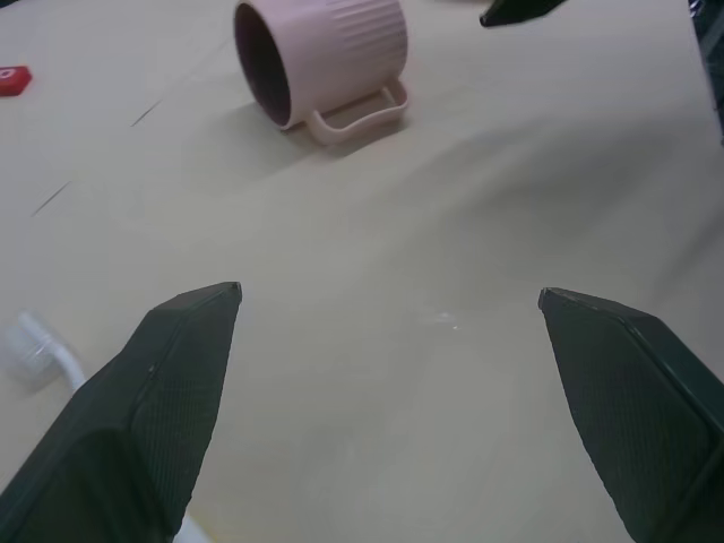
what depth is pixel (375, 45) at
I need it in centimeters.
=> 28.4 centimeters.
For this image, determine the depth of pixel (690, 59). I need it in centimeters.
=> 37.4 centimeters.
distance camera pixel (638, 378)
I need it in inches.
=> 2.7 inches.
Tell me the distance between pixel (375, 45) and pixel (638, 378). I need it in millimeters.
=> 273 millimeters.
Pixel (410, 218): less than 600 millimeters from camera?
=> Yes.
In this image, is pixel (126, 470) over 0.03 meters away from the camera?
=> Yes.
